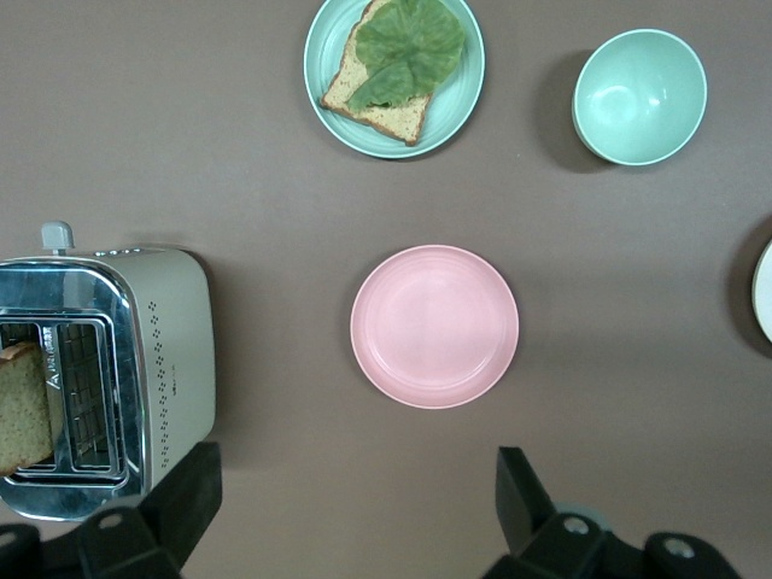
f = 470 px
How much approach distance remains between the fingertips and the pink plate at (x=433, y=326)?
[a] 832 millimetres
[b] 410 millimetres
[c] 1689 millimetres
[b] 410 millimetres
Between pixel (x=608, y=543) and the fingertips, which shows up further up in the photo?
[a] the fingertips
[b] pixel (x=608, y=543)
[a] the fingertips
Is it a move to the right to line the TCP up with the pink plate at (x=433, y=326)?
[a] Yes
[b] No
[a] Yes
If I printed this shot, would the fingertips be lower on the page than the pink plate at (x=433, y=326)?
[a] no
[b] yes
[b] yes
